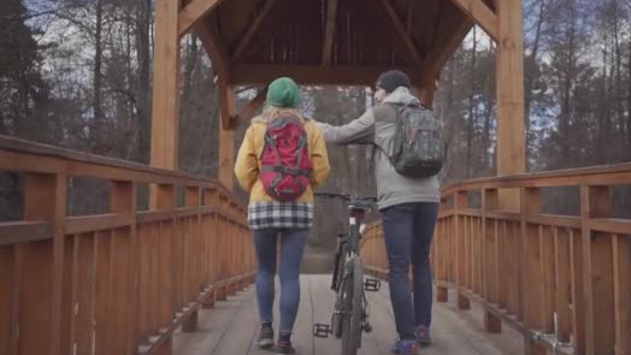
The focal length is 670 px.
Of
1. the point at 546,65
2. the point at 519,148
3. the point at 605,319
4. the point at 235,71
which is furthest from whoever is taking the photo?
the point at 546,65

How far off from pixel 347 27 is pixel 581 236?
22.1ft

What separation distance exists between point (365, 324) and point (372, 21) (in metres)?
6.34

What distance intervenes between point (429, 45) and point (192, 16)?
4260mm

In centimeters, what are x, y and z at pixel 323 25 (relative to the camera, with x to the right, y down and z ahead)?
(11, -209, 918)

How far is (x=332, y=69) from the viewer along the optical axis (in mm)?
9543

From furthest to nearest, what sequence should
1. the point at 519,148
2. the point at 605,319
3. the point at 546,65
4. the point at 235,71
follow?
1. the point at 546,65
2. the point at 235,71
3. the point at 519,148
4. the point at 605,319

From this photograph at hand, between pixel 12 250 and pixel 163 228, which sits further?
pixel 163 228

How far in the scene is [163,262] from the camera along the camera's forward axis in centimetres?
370

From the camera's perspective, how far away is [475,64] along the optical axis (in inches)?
1010

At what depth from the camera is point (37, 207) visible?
2.01 m

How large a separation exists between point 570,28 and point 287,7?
19.0m

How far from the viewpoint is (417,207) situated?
3712 millimetres

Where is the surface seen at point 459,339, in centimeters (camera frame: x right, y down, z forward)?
(95, 107, 437)

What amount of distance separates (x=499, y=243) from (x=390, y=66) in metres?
5.70

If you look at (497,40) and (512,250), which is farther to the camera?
(497,40)

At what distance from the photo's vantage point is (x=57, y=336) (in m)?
2.03

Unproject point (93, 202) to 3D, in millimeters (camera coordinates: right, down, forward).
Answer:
(-5195, 592, 15680)

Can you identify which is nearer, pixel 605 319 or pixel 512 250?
pixel 605 319

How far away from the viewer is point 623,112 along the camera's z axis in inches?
1018

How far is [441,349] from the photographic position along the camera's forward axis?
4.07 m

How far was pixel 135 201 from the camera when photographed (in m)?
3.02

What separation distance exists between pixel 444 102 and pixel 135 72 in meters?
11.5
